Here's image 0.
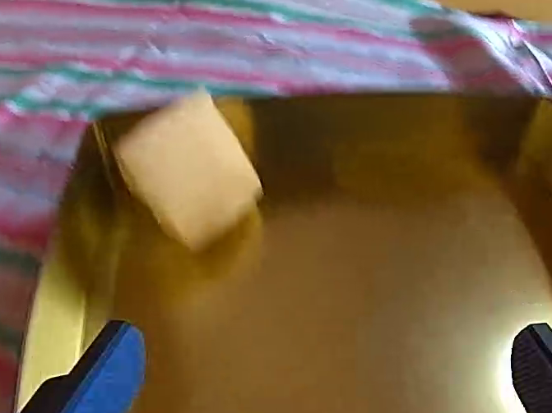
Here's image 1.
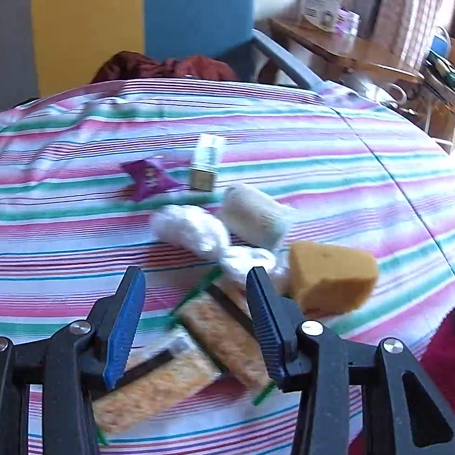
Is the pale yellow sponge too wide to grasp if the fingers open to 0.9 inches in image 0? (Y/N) Y
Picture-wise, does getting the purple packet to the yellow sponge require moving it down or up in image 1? down
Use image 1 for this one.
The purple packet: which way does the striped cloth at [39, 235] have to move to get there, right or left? right
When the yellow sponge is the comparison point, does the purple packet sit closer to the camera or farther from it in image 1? farther
